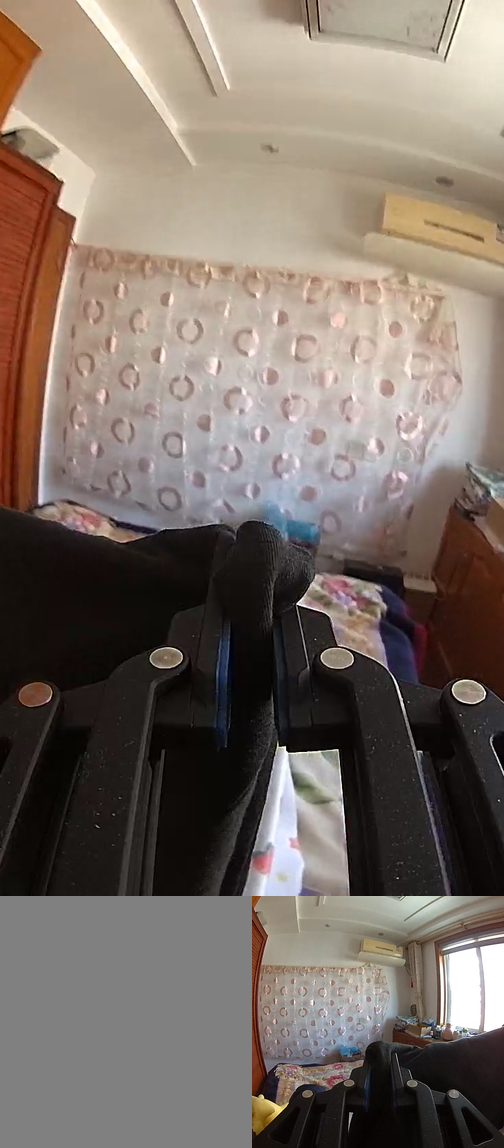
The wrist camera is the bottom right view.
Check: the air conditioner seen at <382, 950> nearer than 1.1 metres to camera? No.
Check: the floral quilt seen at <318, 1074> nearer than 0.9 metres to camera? No.
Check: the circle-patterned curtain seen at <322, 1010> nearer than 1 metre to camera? No.
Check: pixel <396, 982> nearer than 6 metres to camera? Yes.
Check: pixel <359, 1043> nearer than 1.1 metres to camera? No.
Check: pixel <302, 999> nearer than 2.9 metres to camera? Yes.
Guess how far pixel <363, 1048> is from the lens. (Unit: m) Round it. 2.3 metres.
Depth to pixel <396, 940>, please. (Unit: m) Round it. 2.3 metres.
